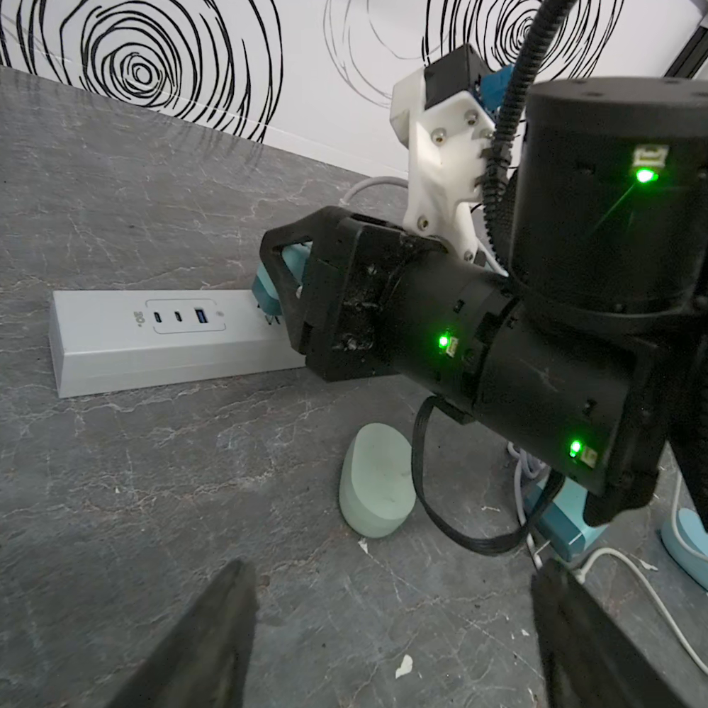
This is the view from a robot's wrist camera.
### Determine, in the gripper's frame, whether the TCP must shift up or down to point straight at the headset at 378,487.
It's down.

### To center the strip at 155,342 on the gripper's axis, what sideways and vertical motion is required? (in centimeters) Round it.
It's 12 cm left and 4 cm down.

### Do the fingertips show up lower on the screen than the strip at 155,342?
Yes.

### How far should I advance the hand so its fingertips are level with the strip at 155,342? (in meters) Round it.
0.15 m from the fingertips.

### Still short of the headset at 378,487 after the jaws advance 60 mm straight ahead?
yes

